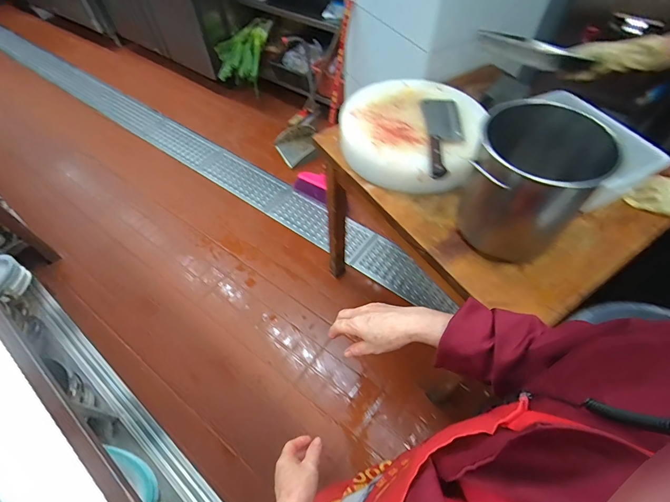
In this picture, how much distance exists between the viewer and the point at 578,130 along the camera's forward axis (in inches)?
25.11

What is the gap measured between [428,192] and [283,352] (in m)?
0.878

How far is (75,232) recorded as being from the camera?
1551 mm

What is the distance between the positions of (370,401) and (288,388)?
30.8 centimetres

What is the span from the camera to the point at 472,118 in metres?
0.865

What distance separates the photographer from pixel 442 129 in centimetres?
88.1

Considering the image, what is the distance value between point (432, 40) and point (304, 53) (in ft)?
3.123

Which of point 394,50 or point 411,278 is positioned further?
point 411,278

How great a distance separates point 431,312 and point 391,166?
0.492 m

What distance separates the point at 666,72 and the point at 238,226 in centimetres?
153.8

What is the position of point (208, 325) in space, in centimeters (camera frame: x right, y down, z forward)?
(-53.0, 31.4, 143.6)

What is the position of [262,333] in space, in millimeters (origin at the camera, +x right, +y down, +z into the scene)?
(-299, 341, 1419)

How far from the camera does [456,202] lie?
806 mm

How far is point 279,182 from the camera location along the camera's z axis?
1.812 m

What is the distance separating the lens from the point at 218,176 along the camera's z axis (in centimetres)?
184.9

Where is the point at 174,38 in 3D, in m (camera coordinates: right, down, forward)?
(-0.956, -1.266, 2.045)

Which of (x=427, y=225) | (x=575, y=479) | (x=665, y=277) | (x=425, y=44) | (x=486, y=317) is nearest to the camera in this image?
(x=575, y=479)

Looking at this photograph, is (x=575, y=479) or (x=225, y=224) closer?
(x=575, y=479)

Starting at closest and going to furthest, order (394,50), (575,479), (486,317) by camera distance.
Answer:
1. (575,479)
2. (486,317)
3. (394,50)

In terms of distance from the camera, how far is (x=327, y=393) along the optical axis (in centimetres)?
127.2

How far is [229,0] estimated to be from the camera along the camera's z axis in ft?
5.925

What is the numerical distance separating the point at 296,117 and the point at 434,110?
124.0 centimetres

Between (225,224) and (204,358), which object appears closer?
(204,358)
